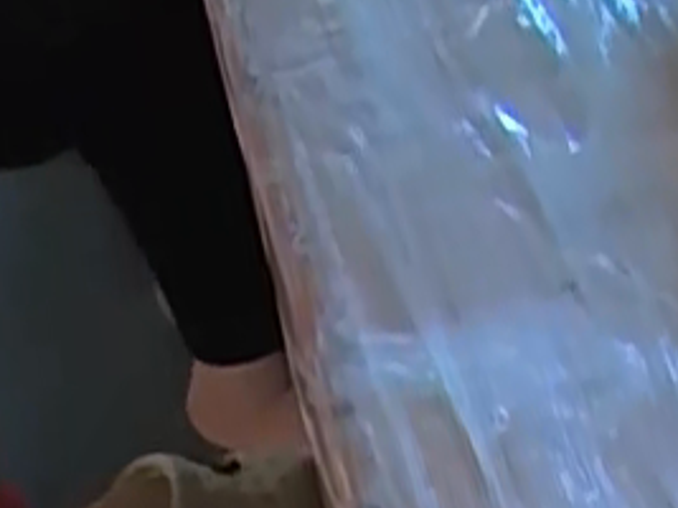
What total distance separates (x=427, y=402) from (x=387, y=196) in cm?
8.8

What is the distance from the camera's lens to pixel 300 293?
1.324 feet

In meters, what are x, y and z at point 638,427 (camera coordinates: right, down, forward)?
(0.072, 0.041, 0.344)

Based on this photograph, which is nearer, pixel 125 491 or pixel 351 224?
pixel 351 224

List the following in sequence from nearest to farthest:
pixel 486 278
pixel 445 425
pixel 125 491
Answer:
1. pixel 445 425
2. pixel 486 278
3. pixel 125 491

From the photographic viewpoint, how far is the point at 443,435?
0.345 meters

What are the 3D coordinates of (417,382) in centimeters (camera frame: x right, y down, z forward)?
(2.0, 3.2, 35.9)

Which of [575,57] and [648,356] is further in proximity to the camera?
[575,57]

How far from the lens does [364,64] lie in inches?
18.45

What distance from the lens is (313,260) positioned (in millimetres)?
405

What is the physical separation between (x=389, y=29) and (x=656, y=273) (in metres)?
0.149

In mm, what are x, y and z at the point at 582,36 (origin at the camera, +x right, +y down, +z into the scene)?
(78, -70, 467)

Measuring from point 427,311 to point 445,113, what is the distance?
0.093 m

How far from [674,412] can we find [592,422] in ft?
0.065

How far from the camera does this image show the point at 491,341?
368mm

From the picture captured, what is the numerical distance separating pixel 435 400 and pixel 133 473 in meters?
0.947

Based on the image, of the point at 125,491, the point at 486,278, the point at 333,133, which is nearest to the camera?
the point at 486,278

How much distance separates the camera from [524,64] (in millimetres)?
465

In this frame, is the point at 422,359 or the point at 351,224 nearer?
the point at 422,359

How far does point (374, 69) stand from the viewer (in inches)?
18.49

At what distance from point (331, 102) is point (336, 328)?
0.343 feet

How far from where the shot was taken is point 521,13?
0.474 metres

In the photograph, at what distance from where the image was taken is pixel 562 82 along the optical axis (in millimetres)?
460
